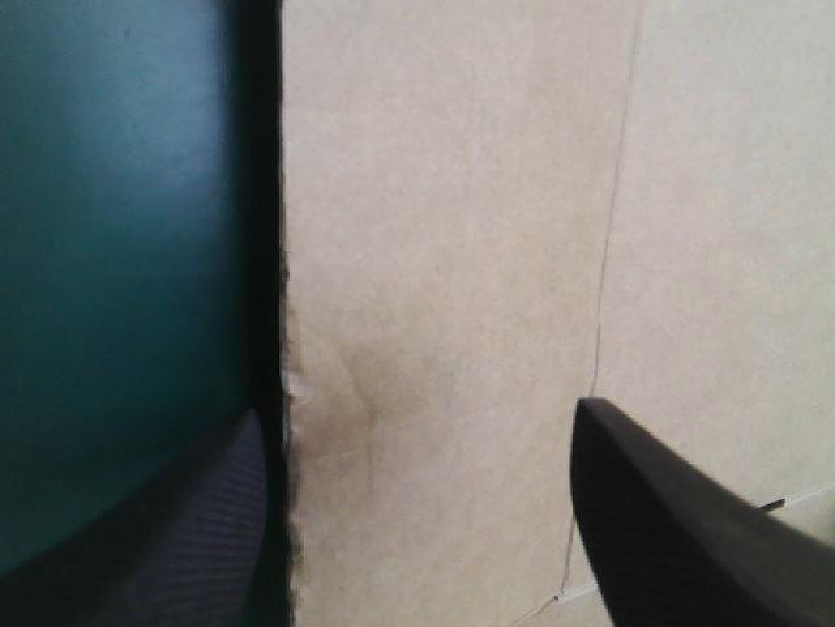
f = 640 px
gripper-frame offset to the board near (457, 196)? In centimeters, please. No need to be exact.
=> right 1 centimeter, up 4 centimeters, forward 4 centimeters
